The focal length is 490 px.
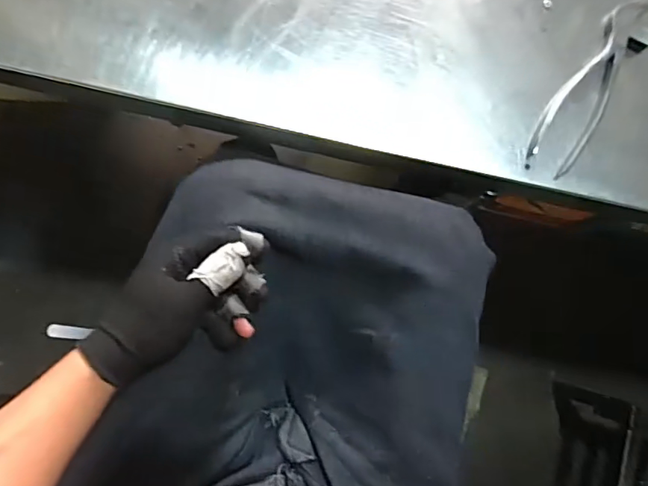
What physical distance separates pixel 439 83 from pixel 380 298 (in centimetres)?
20.9

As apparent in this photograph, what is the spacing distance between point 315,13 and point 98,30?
190 millimetres

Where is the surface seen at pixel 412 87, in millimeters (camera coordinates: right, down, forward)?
(82, -144, 454)

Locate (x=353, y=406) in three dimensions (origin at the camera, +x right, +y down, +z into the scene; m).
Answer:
(0.027, 0.147, 0.436)

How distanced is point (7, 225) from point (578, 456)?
1.356 m

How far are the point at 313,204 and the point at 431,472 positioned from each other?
0.844 ft

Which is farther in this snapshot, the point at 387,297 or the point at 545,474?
the point at 545,474

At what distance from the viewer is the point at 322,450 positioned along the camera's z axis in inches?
17.69

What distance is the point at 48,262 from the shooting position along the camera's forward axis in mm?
1046

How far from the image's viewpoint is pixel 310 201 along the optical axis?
422 mm

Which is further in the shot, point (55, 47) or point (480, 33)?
point (480, 33)

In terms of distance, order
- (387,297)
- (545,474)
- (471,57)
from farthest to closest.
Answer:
1. (545,474)
2. (471,57)
3. (387,297)

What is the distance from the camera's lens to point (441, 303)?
41.2 cm

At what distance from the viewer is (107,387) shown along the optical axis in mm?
353

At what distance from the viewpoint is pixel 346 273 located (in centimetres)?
42.8

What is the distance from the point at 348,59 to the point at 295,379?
0.310 m

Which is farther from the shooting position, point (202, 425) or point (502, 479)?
point (502, 479)

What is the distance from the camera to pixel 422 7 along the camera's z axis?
1.511 feet

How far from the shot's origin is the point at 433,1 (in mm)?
463

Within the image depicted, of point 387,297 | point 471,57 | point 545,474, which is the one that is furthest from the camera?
point 545,474

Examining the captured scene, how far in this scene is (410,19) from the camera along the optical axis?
0.458 meters

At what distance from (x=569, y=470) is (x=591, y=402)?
20.1cm

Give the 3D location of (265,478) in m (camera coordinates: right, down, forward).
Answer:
(-0.056, 0.225, 0.461)
